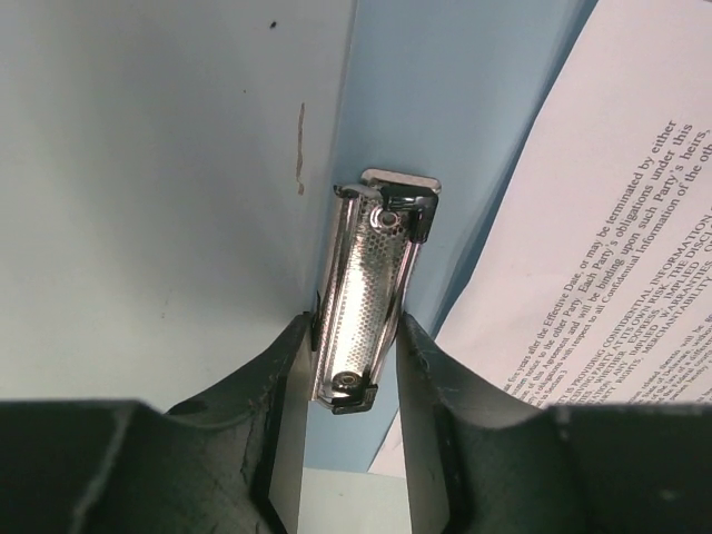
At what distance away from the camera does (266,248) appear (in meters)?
0.144

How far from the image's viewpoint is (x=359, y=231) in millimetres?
129

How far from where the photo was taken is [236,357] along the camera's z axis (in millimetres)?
178

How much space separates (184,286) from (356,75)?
3.70 inches

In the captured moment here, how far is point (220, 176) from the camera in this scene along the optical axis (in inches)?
5.02

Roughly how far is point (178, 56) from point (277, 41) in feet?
0.083

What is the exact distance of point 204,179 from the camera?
5.04 inches

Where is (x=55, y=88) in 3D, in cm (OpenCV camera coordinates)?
(-7.9, -4.7, 11.2)

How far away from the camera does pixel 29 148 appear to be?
0.400 feet

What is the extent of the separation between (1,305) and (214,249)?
0.290ft

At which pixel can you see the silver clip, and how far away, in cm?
(373, 278), 14.0 cm

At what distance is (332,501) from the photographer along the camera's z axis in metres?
0.259

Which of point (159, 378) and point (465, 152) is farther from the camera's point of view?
point (159, 378)

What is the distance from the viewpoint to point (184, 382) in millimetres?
188

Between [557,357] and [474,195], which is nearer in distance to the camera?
[474,195]

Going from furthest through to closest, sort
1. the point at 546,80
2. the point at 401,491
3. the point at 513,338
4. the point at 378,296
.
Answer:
the point at 513,338
the point at 378,296
the point at 546,80
the point at 401,491

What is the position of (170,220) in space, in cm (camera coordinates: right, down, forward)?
(-6.0, -1.6, 13.7)
